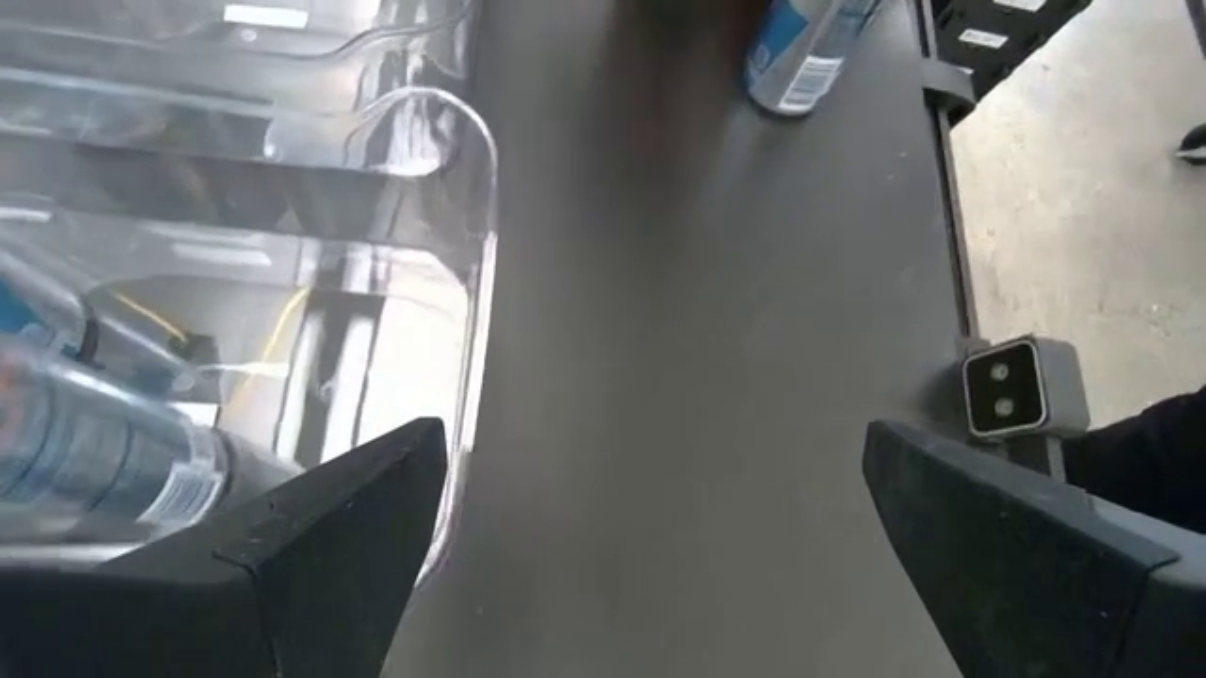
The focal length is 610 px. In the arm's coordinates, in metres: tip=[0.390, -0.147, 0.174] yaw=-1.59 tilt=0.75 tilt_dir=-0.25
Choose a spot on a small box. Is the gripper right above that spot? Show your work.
Small box: at (1022, 387)
Going straight down, the gripper lands at: (553, 533)
Gap right in the picture ≈ 0.219 m
Gap up in the picture ≈ 0.065 m
Picture right, in the arm's axes = (cos(yaw), sin(yaw)) = (cos(-1.59), sin(-1.59)) = (-0.019, -1.000)
Picture up, in the arm's axes = (-sin(yaw), cos(yaw)) = (1.000, -0.019)
Move = gap right × picture right + gap up × picture up = 0.219 × (-0.019, -1.000) + 0.065 × (1.000, -0.019) = (0.061, -0.220) m
Target = tip + move = (0.390, -0.147) + (0.061, -0.220) = (0.451, -0.367) m
Distance to move = √(0.061² + (-0.220)²) = 0.228 m
Lined up (within 0.02 m)? 0.228 ≥ 0.02, so no
